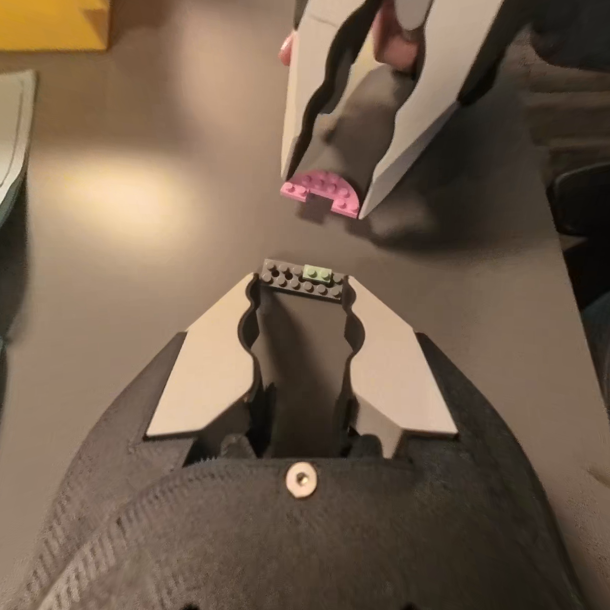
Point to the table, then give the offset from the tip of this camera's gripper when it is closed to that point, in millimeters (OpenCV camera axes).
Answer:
(132,231), offset (-106, -30, 5)

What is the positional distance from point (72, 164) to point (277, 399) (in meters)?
0.198

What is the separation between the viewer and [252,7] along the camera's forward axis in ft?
0.660

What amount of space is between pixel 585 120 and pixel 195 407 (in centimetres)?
166.2

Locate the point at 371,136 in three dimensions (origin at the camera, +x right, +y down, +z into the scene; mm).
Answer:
(47, -117, 178)

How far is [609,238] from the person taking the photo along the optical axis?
259 mm

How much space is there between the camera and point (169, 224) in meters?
0.159

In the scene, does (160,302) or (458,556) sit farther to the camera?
(160,302)

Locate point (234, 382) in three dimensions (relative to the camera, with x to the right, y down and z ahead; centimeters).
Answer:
(-2.0, 2.3, 7.4)

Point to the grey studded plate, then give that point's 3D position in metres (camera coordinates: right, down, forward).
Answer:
[296,286], at (-0.005, -0.011, 0.147)

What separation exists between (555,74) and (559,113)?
19.6 cm

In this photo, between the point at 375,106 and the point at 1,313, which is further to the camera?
the point at 375,106

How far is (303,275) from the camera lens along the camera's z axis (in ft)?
0.483

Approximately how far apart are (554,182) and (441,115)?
261 millimetres

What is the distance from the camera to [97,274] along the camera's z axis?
0.494 ft

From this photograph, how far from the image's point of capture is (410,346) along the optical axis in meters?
0.087

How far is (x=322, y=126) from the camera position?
7.04 inches

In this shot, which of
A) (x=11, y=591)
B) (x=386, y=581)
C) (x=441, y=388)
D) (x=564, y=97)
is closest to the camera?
(x=386, y=581)

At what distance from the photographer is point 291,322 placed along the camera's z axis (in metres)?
0.149
